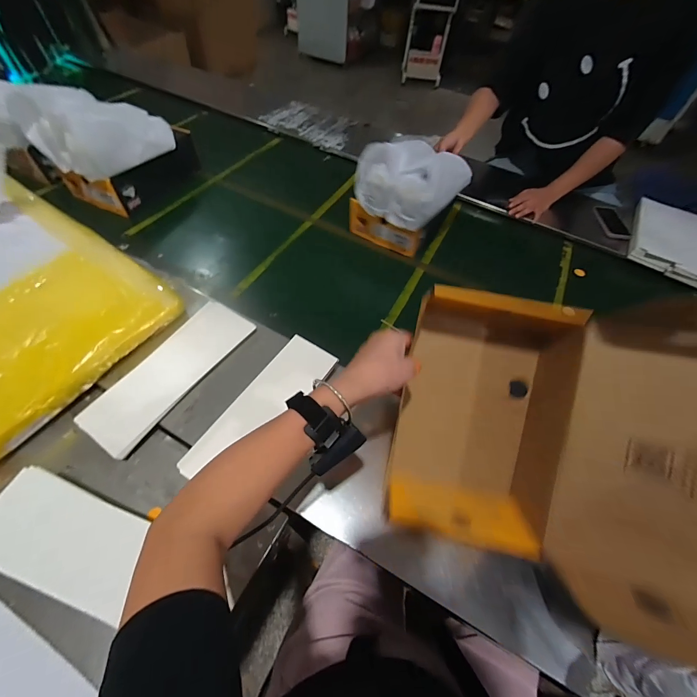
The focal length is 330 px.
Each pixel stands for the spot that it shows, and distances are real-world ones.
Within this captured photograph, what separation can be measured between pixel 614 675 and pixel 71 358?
93.3 centimetres

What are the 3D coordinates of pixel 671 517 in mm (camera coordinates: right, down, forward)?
(364, 191, 370)

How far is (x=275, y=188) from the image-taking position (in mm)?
1126

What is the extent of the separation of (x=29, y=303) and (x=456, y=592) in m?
0.959

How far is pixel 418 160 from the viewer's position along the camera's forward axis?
0.768 metres

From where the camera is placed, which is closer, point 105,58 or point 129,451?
point 129,451

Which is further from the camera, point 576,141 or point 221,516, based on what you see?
point 576,141

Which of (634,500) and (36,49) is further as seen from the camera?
(36,49)

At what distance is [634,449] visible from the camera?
38.9 centimetres

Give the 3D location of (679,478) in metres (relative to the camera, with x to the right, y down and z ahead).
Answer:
(0.374, 0.146, 0.370)

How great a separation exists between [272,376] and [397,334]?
278mm

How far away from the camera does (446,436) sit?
544 mm

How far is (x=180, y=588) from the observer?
0.232 m

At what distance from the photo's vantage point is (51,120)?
74.2 centimetres

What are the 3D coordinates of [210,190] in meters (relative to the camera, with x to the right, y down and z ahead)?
(-0.437, -0.501, 1.041)

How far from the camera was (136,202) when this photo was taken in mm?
926

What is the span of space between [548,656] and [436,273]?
102.7 centimetres

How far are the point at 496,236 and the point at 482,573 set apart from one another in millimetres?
935

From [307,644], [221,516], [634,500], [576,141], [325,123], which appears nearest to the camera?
[221,516]

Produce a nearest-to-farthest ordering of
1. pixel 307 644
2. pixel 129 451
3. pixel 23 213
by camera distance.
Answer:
pixel 307 644 → pixel 129 451 → pixel 23 213

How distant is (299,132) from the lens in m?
1.243

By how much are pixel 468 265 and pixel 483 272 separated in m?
0.057

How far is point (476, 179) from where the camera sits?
53.39 inches
